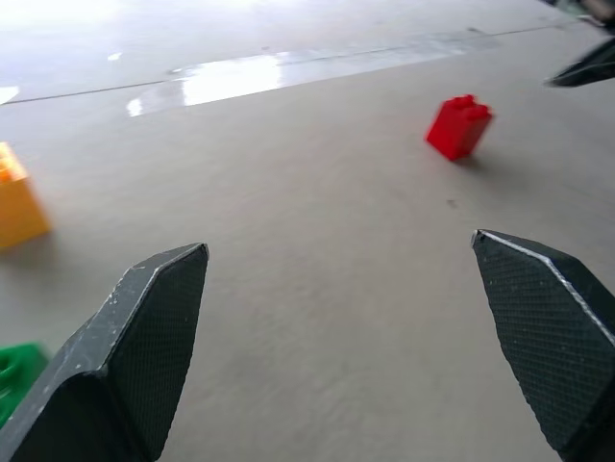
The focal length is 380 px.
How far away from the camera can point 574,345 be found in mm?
65

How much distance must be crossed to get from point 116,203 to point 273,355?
136 mm

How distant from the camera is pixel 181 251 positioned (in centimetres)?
9.1

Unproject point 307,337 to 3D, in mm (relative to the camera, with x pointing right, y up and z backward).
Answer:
(-1, -52, -189)

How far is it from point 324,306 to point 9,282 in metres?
0.157

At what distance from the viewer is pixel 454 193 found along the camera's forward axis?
290 mm

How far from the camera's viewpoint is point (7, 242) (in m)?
0.193

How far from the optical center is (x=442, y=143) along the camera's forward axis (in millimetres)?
320

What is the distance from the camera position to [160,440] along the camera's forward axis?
0.070m

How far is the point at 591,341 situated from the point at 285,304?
152 millimetres

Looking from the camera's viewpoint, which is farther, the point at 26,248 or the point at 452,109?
the point at 452,109

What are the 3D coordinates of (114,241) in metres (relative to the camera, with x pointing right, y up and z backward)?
(-0.108, -0.005, -0.210)

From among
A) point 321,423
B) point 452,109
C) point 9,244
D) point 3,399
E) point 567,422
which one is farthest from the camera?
point 452,109

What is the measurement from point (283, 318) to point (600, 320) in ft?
0.489

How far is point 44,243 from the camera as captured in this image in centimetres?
20.1

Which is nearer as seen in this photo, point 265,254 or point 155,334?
point 155,334

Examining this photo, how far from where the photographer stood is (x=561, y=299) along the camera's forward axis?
0.223ft

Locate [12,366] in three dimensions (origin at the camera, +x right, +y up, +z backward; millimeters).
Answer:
(-107, -48, -134)

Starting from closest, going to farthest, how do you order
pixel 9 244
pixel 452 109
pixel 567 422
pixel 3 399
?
pixel 567 422, pixel 3 399, pixel 9 244, pixel 452 109

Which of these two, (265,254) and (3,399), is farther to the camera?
(265,254)

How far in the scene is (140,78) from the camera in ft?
1.093

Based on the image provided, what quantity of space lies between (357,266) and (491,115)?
0.184m

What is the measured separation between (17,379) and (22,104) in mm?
238
